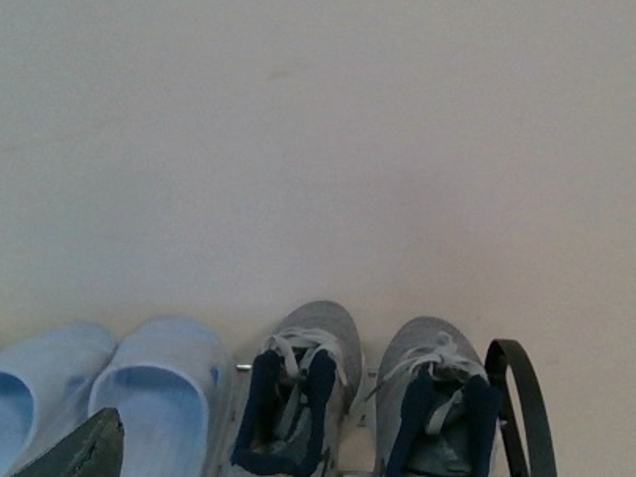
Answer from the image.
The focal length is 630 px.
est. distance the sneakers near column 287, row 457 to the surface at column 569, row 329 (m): 0.31
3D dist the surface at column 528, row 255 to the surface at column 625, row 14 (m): 0.19
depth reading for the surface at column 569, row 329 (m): 0.54
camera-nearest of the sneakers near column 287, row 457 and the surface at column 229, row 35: sneakers near column 287, row 457
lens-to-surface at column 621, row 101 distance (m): 0.45
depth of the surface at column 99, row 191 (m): 0.51
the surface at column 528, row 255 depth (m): 0.51
